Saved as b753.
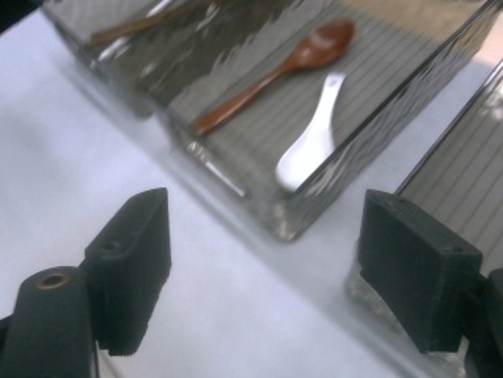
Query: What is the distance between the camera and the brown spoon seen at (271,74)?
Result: 317 mm.
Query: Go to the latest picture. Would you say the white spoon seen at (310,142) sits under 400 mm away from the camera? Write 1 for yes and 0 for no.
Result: 1
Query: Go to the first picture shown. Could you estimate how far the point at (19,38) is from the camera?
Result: 420 mm.
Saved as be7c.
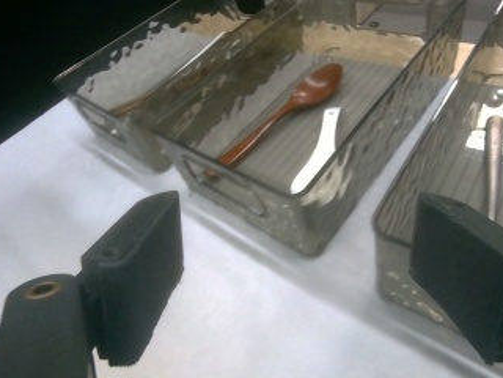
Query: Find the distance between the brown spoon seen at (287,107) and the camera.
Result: 345 mm.
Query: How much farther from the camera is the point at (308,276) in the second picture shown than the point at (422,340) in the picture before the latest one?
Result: 164 mm.
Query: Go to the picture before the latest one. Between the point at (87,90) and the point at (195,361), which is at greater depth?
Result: The point at (87,90).
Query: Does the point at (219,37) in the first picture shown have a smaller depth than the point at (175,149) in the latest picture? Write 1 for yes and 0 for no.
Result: 0
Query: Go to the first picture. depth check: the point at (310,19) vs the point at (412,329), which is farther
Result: The point at (310,19).
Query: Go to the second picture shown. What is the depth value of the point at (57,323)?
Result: 54 mm.
